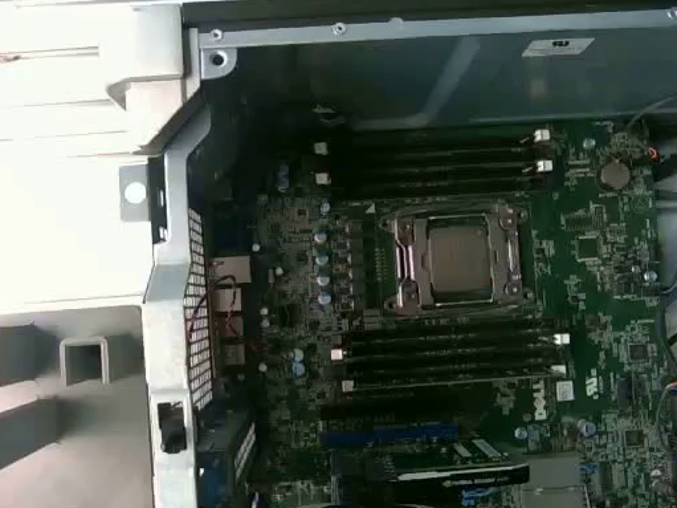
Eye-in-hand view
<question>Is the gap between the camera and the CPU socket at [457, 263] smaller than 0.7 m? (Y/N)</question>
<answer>Y</answer>
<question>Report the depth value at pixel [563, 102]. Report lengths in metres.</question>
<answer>Close to 0.341 m.</answer>
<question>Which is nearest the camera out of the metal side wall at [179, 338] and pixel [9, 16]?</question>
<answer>The metal side wall at [179, 338] is closer.</answer>
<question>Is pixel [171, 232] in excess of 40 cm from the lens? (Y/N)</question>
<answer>N</answer>
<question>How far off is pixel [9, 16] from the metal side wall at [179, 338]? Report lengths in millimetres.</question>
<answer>They're about 325 mm apart.</answer>
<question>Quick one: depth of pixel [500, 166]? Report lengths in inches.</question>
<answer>Somewhere near 14.4 in.</answer>
